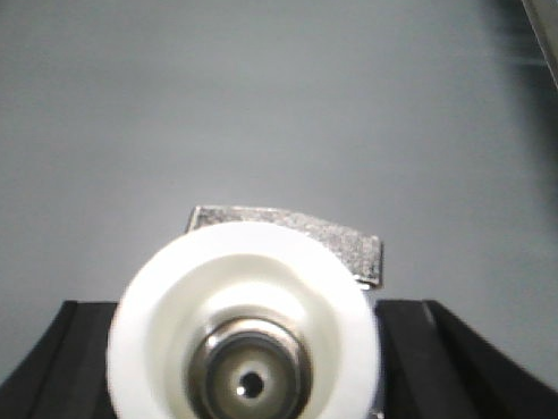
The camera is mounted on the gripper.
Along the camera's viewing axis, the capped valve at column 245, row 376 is 119 millimeters out.
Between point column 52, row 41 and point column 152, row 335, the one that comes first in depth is point column 152, row 335.
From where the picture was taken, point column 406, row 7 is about 1928 millimeters away.
